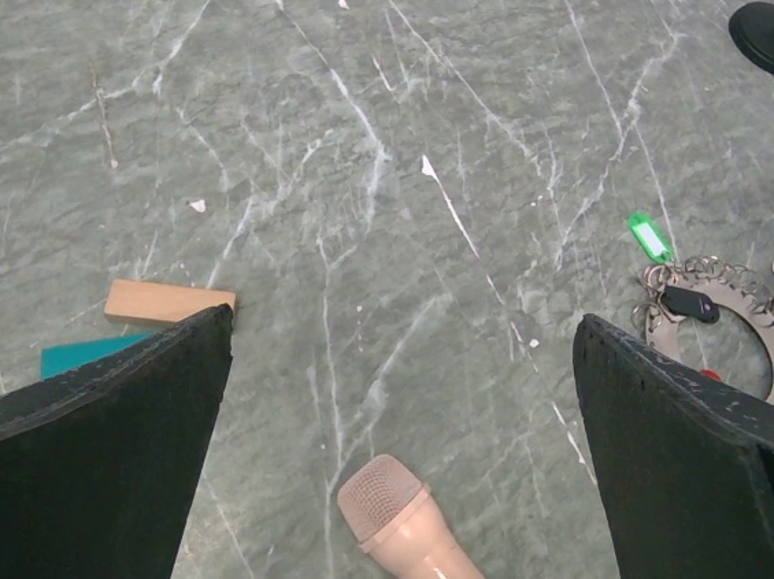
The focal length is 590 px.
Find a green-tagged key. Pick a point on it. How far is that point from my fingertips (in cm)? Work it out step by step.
Where the fingertips would meet: pixel (400, 323), depth ≈ 14.9 cm
Green-tagged key: pixel (641, 226), depth ≈ 50.2 cm
Forward = object depth - fingertip depth = 50.2 - 14.9 = 35.3 cm
Right of the fingertips ≈ 19.1 cm
Down from the fingertips ≈ -4.1 cm
Straight-line distance = √(forward² + right² + down²) = √(35.3² + 19.1² + (-4.1)²) = 40.3 cm
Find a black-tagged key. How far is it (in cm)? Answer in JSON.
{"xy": [685, 301], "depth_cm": 46.1}
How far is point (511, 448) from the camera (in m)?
0.39
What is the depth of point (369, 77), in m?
0.51
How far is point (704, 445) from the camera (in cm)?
8.0
